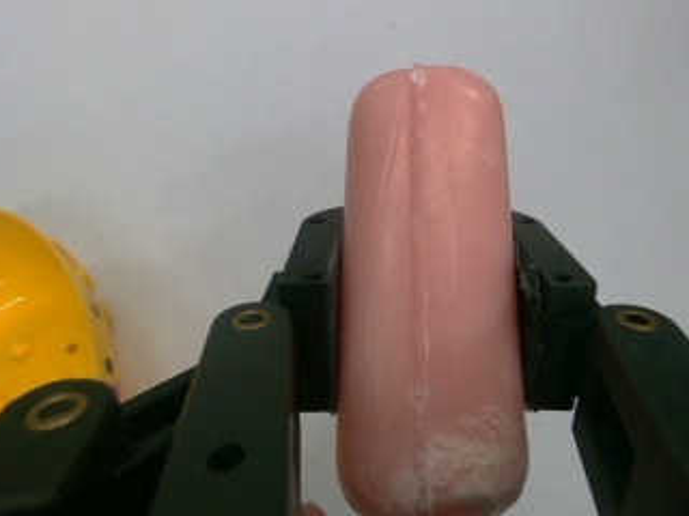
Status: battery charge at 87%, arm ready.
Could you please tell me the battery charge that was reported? The reported battery charge is 87%.
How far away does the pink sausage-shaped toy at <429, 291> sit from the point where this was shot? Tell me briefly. In this image, the depth of the pink sausage-shaped toy at <429, 291> is roughly 8.0 cm.
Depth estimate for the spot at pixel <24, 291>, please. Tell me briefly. The spot at pixel <24, 291> lies at roughly 19.0 cm from the camera.
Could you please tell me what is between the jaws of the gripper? A pink, sausage-shaped object
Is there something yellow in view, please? Yes, something yellow is in view.
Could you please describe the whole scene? A dark two-fingered gripper is holding a pink, sausage-shaped object with a seam along its length and some whitish marks near its lower end. Behind it is a plain, pale surface. A shiny yellow object is partly visible at the left edge.
